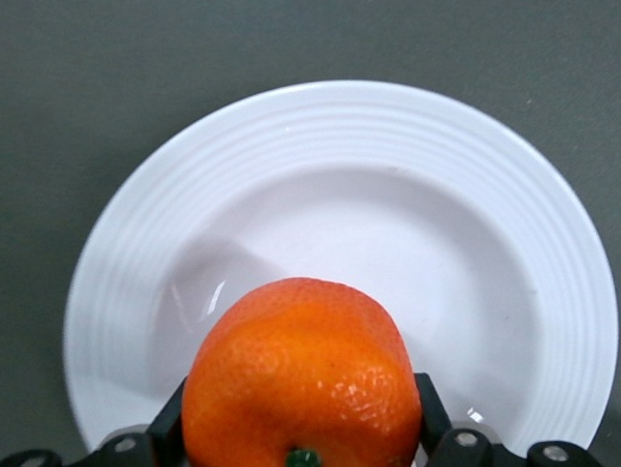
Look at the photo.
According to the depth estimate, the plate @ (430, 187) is 179 mm from the camera.
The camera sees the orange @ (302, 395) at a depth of 107 mm.
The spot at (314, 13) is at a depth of 186 mm.
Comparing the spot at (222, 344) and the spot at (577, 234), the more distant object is the spot at (577, 234).
